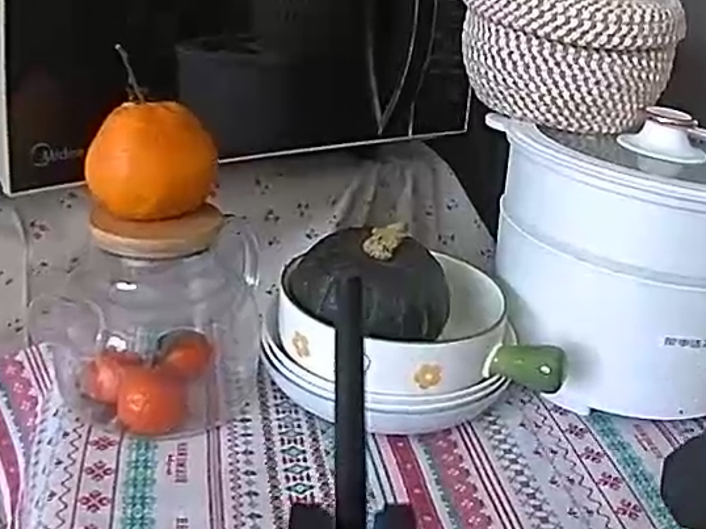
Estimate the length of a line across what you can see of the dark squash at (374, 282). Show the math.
Actual size ≈ 10.2 cm
Edge pixels: (284, 282), (448, 282)
Apparent size = 448 - 284 = 164 px
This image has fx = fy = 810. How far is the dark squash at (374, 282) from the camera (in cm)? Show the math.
Depth = focal length × actual size / apparent size = 810 × 10.2 / 164 = 50.4 cm
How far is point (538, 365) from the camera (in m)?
0.476
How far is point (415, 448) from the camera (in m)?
0.495
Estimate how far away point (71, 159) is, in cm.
52.1
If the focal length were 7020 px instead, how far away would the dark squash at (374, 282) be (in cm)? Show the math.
Depth = focal length × actual size / apparent size = 7020 × 10.2 / 164 = 436.6 cm
